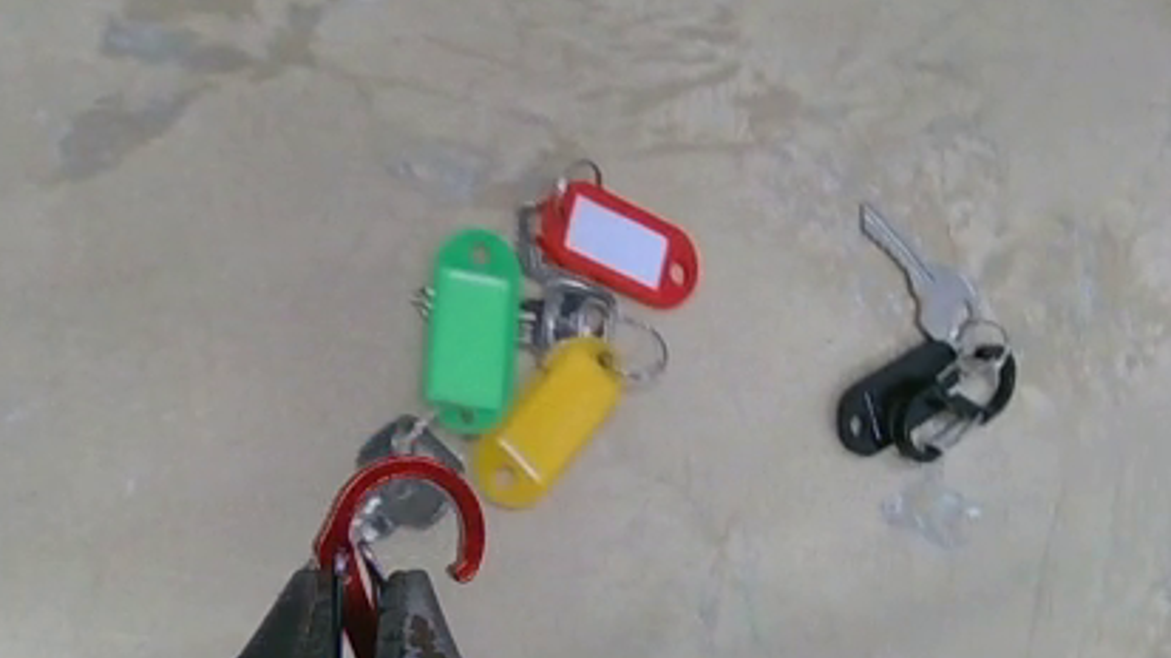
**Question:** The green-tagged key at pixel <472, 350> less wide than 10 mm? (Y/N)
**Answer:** N

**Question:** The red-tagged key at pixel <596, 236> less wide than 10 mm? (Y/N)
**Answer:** N

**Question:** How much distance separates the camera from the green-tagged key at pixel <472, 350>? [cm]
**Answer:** 26.1 cm

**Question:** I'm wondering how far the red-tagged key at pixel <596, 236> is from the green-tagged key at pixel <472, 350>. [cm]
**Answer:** 4.6 cm

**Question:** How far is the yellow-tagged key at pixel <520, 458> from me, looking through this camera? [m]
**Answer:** 0.266 m

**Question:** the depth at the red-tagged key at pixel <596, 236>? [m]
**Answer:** 0.276 m

